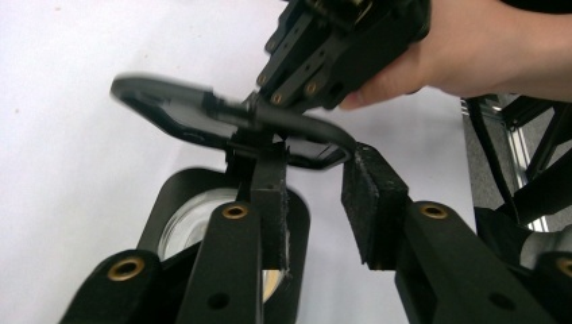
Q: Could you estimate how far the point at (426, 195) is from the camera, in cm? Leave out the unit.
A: 25.8
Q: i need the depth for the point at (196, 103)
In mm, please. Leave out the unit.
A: 86
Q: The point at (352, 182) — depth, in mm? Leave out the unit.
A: 99
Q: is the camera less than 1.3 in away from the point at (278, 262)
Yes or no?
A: no
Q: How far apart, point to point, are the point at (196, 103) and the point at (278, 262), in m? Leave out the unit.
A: 0.052
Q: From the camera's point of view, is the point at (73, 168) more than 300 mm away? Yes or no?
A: no
